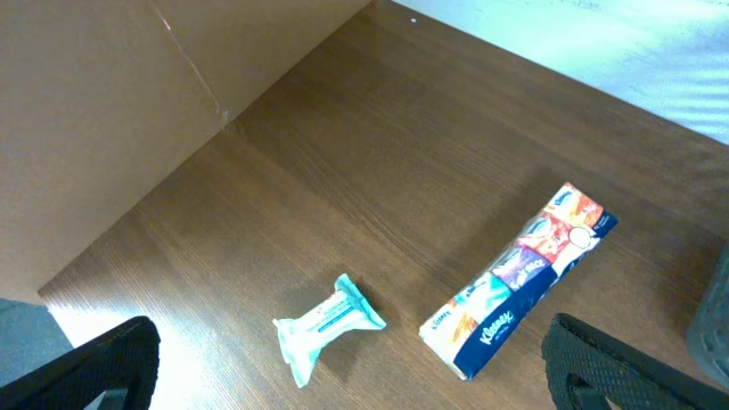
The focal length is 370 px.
Suppose you drive the end effector forward by 10 cm. Would you still come up short of the long Kleenex tissue pack at (467, 329)? Format: JSON
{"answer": true}

In the direction the gripper is pointing, how far off is the teal wipes packet at (343, 313)? Report lengths in cm. Format: JSON
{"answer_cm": 26.6}

How far across, left or right, is the long Kleenex tissue pack at (467, 329) from the jaws? Report lengths in cm. Format: JSON Positive means right.
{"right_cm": 11.2}

I need to line up with the teal wipes packet at (343, 313). How far sideways? Report lengths in cm. Format: JSON Use signs: + is right.
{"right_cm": -2.6}

